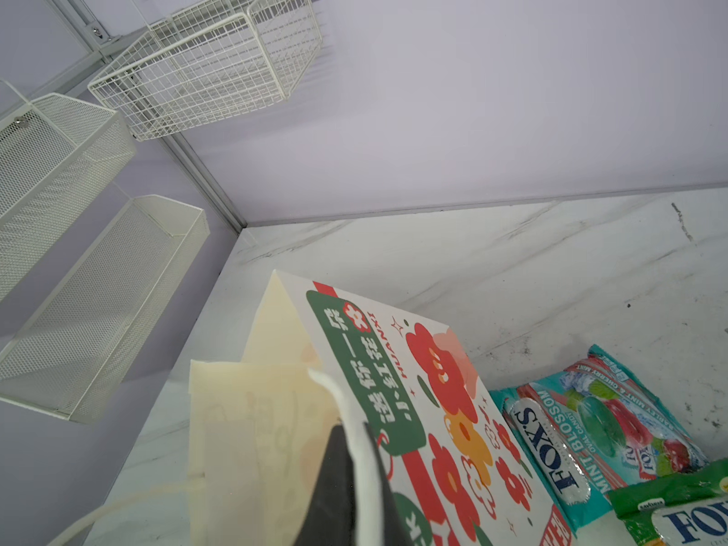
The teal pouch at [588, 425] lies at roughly 33.1 centimetres from the camera.
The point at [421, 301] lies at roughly 51.2 centimetres from the camera.
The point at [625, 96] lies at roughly 42.9 centimetres from the camera.
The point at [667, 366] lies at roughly 37.7 centimetres from the camera.
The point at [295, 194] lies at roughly 68.9 centimetres from the camera.
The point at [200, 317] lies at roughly 63.6 centimetres from the camera.
